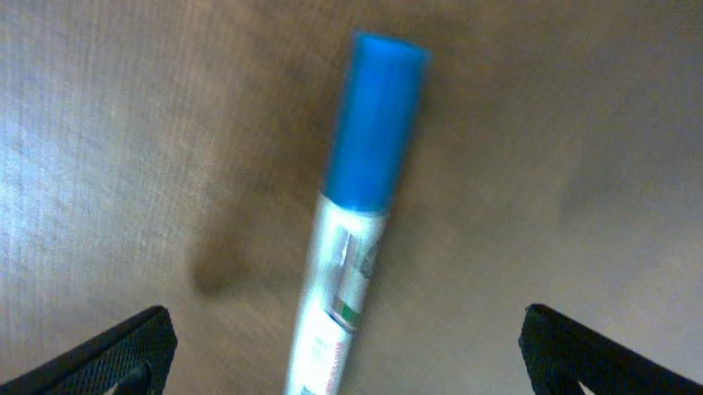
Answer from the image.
How far left or right should I steer the arm to line up with the blue-capped marker at [389, 64] in cm? 0.9 cm to the right, more or less.
What is the depth gap between the gripper fingertips and the blue-capped marker at [389, 64], along the approach direction only in cm? About 0.9 cm along the axis.
